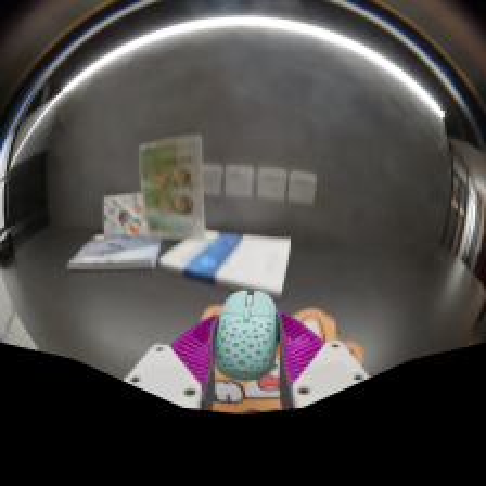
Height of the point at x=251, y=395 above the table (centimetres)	0.0
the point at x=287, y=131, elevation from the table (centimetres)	36.9
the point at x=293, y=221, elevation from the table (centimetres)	7.3
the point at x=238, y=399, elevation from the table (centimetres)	0.0
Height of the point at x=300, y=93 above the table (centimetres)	52.3
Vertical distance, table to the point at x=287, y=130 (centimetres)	37.6
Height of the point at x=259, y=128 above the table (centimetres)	37.2
